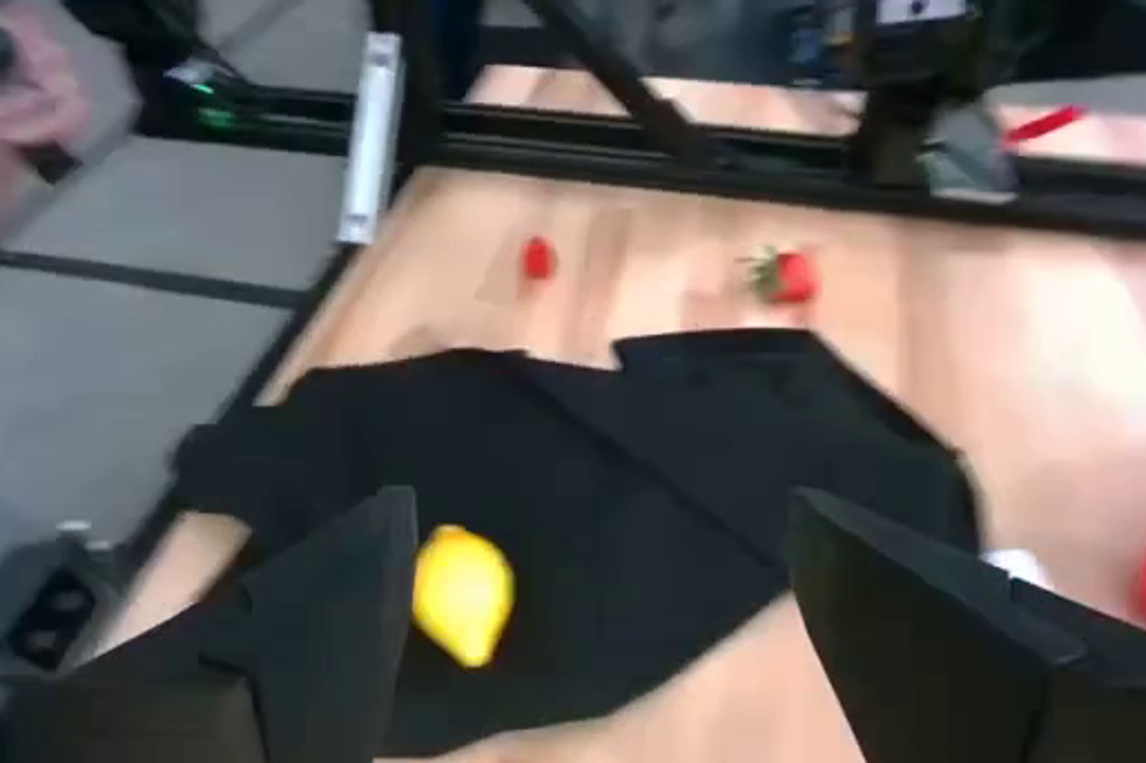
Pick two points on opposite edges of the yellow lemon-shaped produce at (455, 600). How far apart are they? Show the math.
Real span ~ 4.7 cm
Opposite edges: (438, 642), (483, 538)
Span in pixels = sqrt((483 - 438)**2 + (642 - 538)**2) = 113 px
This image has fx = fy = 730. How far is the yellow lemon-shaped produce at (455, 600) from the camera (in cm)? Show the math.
Distance = focal length * real span / span in pixels = 730 * 4.7 / 113 = 30.4 cm
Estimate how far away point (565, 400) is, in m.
0.378
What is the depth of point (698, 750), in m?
0.296
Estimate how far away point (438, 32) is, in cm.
53.7
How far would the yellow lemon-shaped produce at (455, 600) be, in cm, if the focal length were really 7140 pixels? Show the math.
Distance = focal length * real span / span in pixels = 7140 * 4.7 / 113 = 297.0 cm
